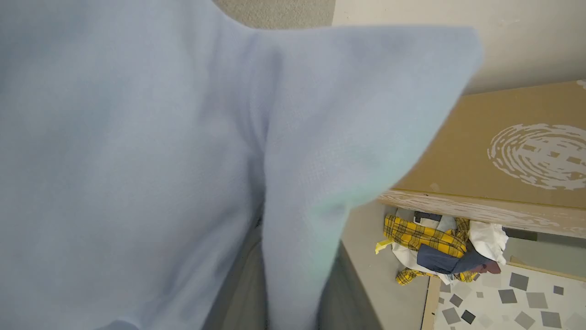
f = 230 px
Along the camera's viewing axis, pixel <469, 19> is 0.346 m out.
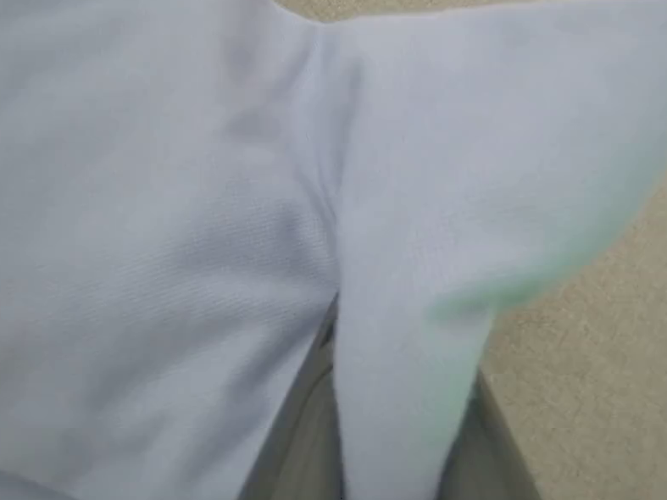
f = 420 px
Along the camera's viewing axis, pixel <648, 298> is 0.201 m out.
